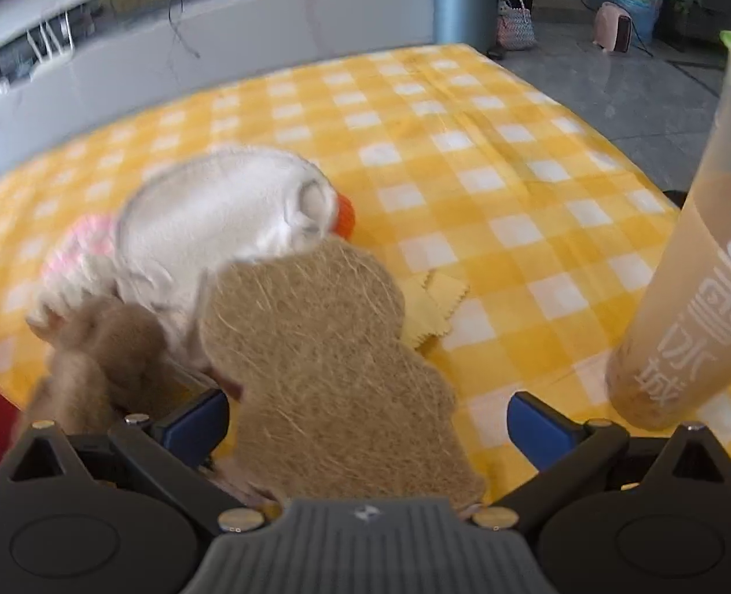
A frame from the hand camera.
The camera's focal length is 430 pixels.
300 millimetres — is point (429, 382) closer than that to the camera?
yes
Between point (172, 362) and point (535, 228), how much farther out is the latter? Answer in a sentence.
Seen from the camera, point (535, 228) lies further off than point (172, 362) by about 78 millimetres.
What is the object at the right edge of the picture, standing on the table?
A cup of a milky drink
Depth estimate for the tan bread-shaped plush seen at (319, 354), please. Answer in a sentence.
The depth at the tan bread-shaped plush seen at (319, 354) is 136 millimetres.
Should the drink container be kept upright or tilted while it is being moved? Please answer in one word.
Upright
If I'm looking through this camera, how far away is point (223, 117)? Answer in a sentence.
From the lens, point (223, 117) is about 374 millimetres away.
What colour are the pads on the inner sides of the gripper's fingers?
Dark blue
